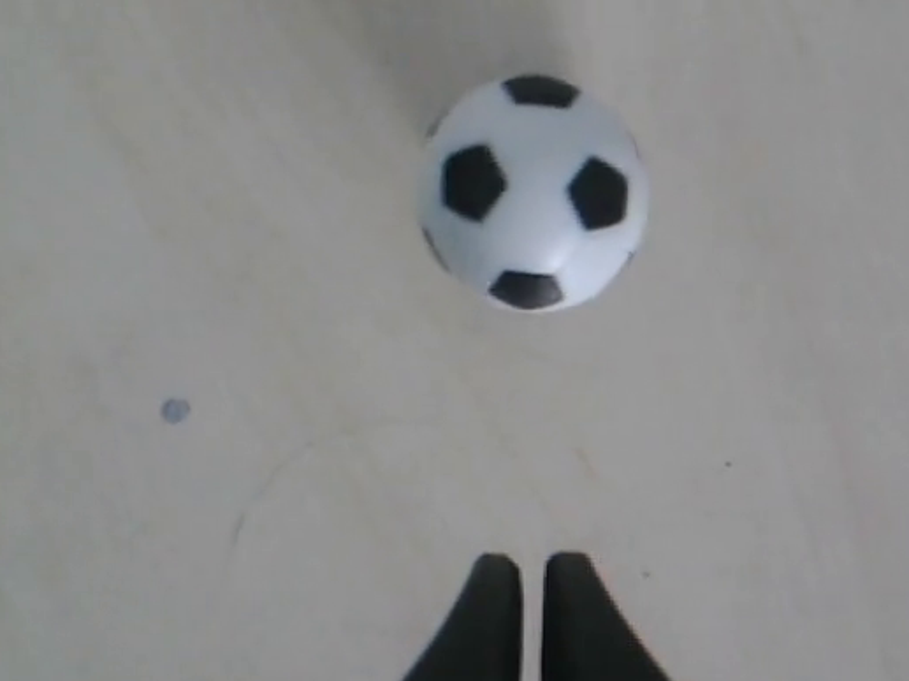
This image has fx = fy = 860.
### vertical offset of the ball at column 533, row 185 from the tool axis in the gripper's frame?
Up by 5.6 cm.

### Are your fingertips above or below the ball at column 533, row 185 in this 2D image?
Below.

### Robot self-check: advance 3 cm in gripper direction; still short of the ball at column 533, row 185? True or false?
False.

